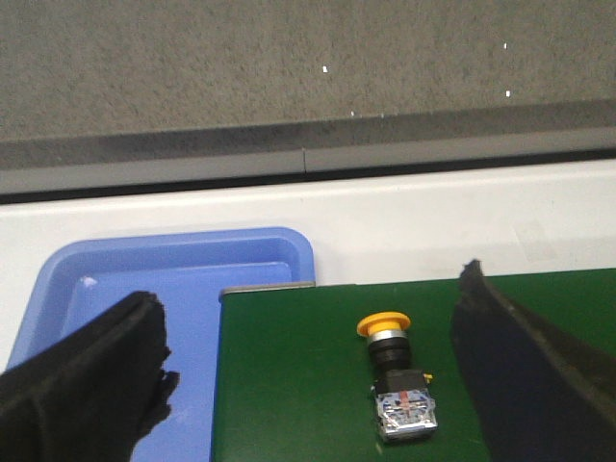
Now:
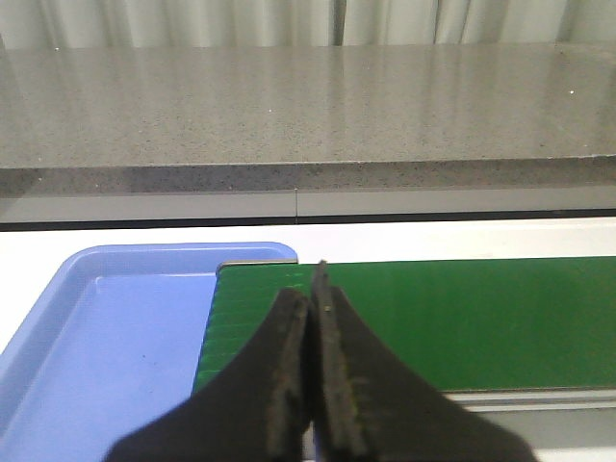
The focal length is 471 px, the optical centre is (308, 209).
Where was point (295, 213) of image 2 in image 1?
[304, 170]
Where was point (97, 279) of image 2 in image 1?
[85, 280]
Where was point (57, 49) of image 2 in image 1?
out of view
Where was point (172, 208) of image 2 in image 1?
[156, 174]
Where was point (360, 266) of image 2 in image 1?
[390, 286]
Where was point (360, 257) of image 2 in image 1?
[383, 230]
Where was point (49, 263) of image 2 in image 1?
[25, 255]
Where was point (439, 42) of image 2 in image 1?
out of view
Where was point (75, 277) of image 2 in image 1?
[57, 286]
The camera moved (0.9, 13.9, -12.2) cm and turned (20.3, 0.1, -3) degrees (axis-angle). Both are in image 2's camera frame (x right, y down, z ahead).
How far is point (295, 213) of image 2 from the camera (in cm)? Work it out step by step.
Match in image 1: (304, 170)
Lens distortion: small
Without the rotation = (304, 170) rotated by (-20.3, -0.1, 3) degrees = (301, 340)
Disparity in y = 340 - 213 = 127 px
Pixels from centre = 340 - 209 = 131 px
Depth = (focal length · move down - pixels from centre · move ahead) / disparity = (471 · 13.9 - 131 · (-12.2)) / 127 = (6546.9 - (-1598.2)) / 127 = 8145.1 / 127 = 64.1 cm
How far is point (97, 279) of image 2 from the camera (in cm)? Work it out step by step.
Match in image 1: (85, 280)
Lens distortion: small
Without the rotation = (85, 280) rotated by (-20.3, -0.1, 3) degrees = (48, 455)
Disparity in y = 455 - 279 = 176 px
Pixels from centre = 455 - 209 = 246 px
Depth = (focal length · move down - pixels from centre · move ahead) / disparity = (471 · 13.9 - 246 · (-12.2)) / 176 = (6546.9 - (-3001.2)) / 176 = 9548.1 / 176 = 54.3 cm
